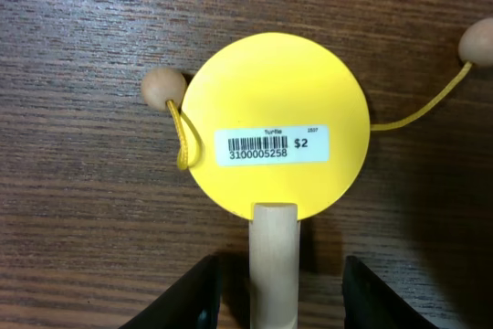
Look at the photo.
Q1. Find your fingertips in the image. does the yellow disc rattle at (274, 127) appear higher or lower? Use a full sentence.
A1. The yellow disc rattle at (274, 127) is higher in the image.

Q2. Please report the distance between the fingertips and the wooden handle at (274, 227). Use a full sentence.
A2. The distance separating the wooden handle at (274, 227) from the fingertips is 2.4 cm.

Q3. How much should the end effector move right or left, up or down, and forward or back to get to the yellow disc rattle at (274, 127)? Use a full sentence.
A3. The displacement from the fingertips to the yellow disc rattle at (274, 127) in the end-effector frame is 0.2 cm left, 4.7 cm up and 0.3 cm forward.

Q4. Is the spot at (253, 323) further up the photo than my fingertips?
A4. No.

